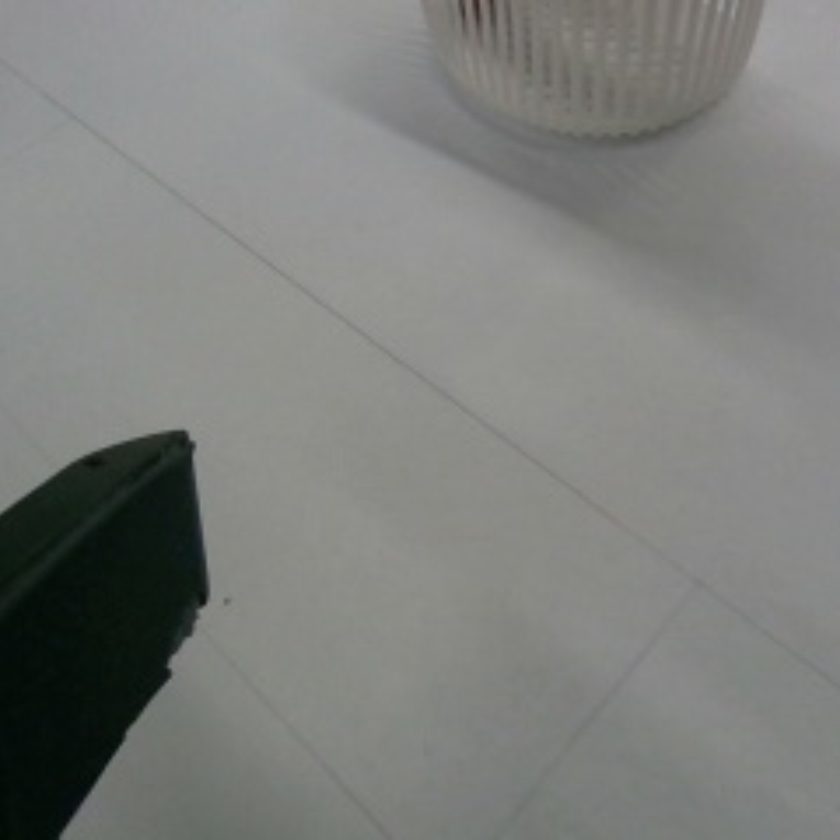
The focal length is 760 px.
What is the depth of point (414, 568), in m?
0.200
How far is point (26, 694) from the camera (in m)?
0.061
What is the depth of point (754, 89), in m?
0.282
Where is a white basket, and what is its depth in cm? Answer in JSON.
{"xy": [593, 68], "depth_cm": 24.4}
